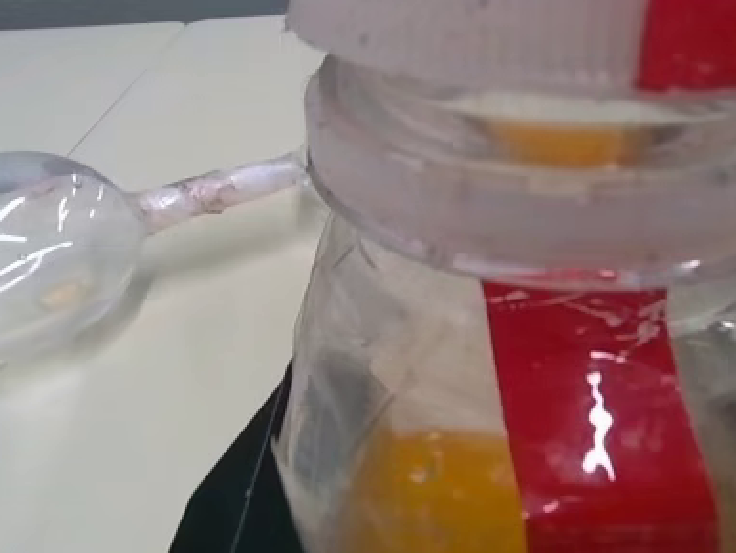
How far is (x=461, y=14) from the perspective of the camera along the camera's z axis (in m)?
0.077

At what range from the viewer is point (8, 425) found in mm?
260

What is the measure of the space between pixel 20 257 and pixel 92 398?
0.184 ft

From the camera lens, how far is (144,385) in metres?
0.267

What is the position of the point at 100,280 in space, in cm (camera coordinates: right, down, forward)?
(-9.5, 0.1, 28.8)

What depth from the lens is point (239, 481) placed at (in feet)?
0.231

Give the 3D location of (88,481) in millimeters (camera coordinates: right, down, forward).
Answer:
(-82, 61, 237)

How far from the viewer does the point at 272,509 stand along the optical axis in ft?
0.220

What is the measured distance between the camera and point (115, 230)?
0.282 metres

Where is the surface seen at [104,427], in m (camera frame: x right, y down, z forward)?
(-0.083, 0.048, 0.254)

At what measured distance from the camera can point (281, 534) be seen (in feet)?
0.212

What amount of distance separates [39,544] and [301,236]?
15.4 cm

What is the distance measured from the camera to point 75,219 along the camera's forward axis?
10.87 inches

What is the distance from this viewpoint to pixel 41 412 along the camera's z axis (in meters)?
0.263
